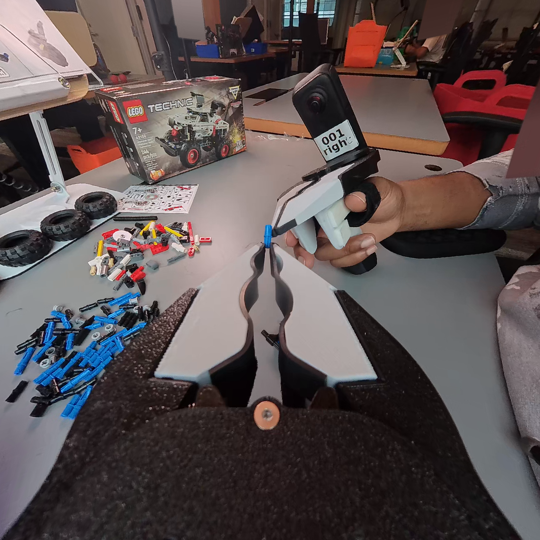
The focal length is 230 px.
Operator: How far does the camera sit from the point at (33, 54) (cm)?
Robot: 27.6
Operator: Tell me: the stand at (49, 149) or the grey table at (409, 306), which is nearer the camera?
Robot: grey table
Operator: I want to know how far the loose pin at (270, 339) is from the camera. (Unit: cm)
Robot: 21.5
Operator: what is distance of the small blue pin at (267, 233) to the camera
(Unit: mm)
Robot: 154
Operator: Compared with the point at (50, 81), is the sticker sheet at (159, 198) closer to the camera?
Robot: nope
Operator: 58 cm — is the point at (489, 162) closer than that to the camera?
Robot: yep
